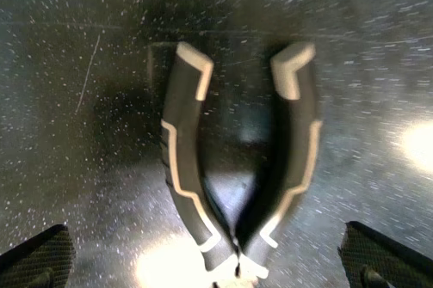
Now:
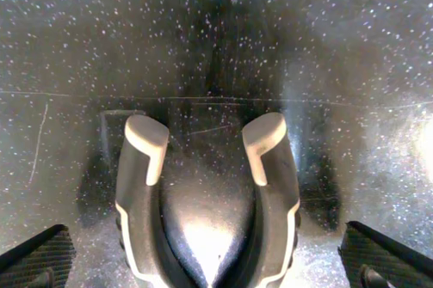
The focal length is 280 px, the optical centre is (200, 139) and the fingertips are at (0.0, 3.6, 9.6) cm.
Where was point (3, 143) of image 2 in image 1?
[54, 74]
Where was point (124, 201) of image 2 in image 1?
[174, 117]
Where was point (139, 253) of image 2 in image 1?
[183, 170]
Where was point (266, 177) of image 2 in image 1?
[298, 91]
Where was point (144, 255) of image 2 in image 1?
[187, 173]
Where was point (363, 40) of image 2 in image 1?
out of view
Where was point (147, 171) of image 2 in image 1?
[197, 86]
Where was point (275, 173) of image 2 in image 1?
[304, 88]
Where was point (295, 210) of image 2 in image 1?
[318, 125]
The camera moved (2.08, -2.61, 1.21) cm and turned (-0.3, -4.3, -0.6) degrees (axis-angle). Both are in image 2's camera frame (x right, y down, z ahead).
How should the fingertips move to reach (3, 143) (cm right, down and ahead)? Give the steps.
Match in image 1: (54, 74)
Lens distortion: small
Without the rotation = (54, 74) rotated by (0.3, 4.3, 0.6) degrees = (80, 73)
Parallax in x = 80 − 3 = 77 px
Pixels from centre = 80 − 200 = -120 px
Depth = (focal length × move right − pixels from centre × move ahead) / parallax = (280 × 2.08 − (-120) × 1.21) / 77 = (582.4 − (-145.2)) / 77 = 727.6 / 77 = 9.4 cm
Right of the camera = (x − centre x) × depth / focal length = (3 − 200) × 9.4 / 280 = -6.6 cm
Down from the camera = (y − centre y) × depth / focal length = (143 − 139) × 9.4 / 280 = 0.1 cm
From the fingertips = (right, down, depth) − fingertips = (-6.6, 0.1, 9.4) − (0.0, 3.6, 9.6) = (-6.6, -3.5, -0.2) cm
Between the fingers? no
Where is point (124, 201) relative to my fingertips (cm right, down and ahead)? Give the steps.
Match in image 1: (174, 117)
Lens distortion: small
Without the rotation = (174, 117) rotated by (0.3, 4.3, 0.6) degrees = (195, 115)
Parallax in y = 115 − 201 = -86 px
Pixels from centre = 115 − 139 = -24 px
Depth = (focal length × move down − pixels from centre × move ahead) / parallax = (280 × (-2.61) − (-24) × 1.21) / (-86) = (-730.8 − (-29.04)) / (-86) = -701.76 / (-86) = 8.2 cm
Right of the camera = (x − centre x) × depth / focal length = (124 − 200) × 8.2 / 280 = -2.2 cm
Down from the camera = (y − centre y) × depth / focal length = (201 − 139) × 8.2 / 280 = 1.8 cm
From the fingertips = (right, down, depth) − fingertips = (-2.2, 1.8, 8.2) − (0.0, 3.6, 9.6) = (-2.2, -1.8, -1.4) cm
Between the fingers? no
